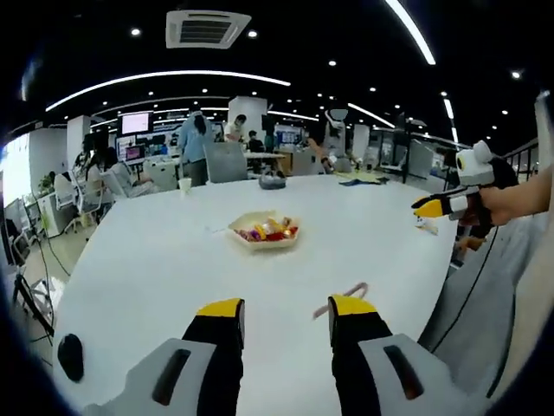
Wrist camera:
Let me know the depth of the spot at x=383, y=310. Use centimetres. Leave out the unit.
27.8

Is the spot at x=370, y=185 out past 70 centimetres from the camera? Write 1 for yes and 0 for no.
1

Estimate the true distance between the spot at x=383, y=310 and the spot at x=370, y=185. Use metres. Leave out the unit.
1.254

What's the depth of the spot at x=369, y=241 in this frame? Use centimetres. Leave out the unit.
52.6

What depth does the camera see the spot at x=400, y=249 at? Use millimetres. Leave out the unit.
482

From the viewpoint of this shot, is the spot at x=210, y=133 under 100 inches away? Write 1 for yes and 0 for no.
1

